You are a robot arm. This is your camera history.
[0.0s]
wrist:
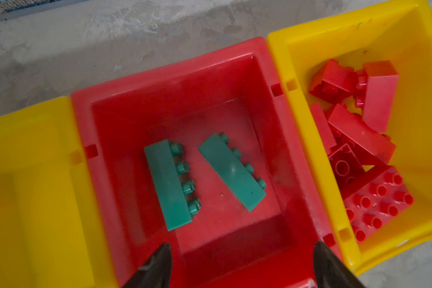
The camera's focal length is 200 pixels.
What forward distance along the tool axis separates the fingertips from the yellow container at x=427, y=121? ~7.8 cm.
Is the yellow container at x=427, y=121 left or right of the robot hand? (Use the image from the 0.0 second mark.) Right.
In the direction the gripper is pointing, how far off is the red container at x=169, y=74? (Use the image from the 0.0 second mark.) ~6.0 cm.
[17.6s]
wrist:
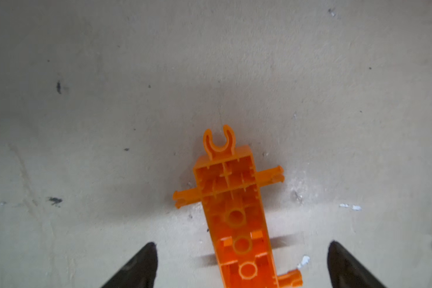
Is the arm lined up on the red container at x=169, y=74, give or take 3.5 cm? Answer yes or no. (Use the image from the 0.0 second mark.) No.
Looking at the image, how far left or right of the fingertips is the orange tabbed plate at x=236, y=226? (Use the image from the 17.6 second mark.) Left by 0.2 cm.
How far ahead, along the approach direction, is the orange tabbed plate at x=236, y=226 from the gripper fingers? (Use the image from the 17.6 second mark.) ~1.5 cm.
